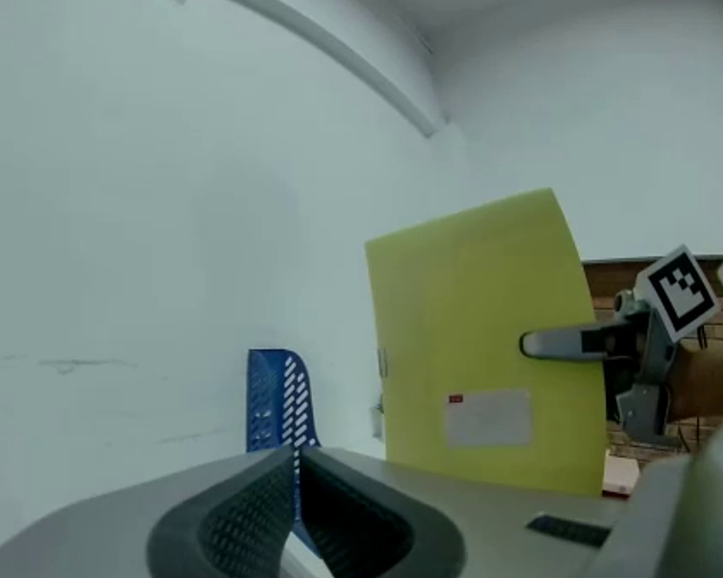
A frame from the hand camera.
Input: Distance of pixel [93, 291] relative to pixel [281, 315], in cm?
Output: 36.6 centimetres.
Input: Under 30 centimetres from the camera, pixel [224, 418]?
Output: No.
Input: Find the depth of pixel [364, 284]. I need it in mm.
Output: 767 millimetres.
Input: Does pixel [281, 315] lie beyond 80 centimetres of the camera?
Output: No.
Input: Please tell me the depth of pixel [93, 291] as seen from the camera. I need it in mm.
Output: 267 millimetres.
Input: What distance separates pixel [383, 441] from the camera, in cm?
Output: 74.8 centimetres.
